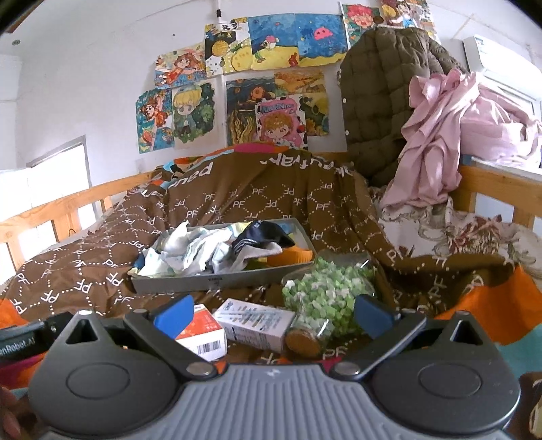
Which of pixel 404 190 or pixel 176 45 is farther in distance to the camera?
pixel 176 45

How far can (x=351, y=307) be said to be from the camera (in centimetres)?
29.3

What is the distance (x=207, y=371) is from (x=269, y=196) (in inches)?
28.30

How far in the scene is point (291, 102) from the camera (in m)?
1.15

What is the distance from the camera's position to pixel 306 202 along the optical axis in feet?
2.35

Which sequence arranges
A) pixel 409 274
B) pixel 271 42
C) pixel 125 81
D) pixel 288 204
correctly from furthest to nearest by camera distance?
pixel 125 81 > pixel 271 42 > pixel 288 204 > pixel 409 274

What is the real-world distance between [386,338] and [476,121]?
63.4 cm

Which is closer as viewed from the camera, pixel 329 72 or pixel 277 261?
pixel 277 261

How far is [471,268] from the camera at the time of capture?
0.23 meters

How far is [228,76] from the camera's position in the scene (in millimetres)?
1129

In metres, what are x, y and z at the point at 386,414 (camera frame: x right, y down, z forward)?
(0.023, 0.037, 0.038)

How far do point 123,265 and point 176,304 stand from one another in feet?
1.44

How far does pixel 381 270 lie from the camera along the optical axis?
0.35m

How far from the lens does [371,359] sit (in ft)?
0.19

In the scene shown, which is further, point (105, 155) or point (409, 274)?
point (105, 155)

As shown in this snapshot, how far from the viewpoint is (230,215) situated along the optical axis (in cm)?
71.2

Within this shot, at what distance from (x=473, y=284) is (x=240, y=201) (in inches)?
25.52

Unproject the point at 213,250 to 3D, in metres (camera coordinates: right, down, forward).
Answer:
(-0.112, 0.029, 0.450)

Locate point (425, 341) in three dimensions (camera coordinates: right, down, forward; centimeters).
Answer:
(5.5, 3.9, 7.3)

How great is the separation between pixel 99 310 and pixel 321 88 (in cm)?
129.6

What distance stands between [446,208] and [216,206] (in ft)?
1.98

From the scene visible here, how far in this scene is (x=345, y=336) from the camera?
302 mm

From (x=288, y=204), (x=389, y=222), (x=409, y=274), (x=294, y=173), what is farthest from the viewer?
(x=294, y=173)
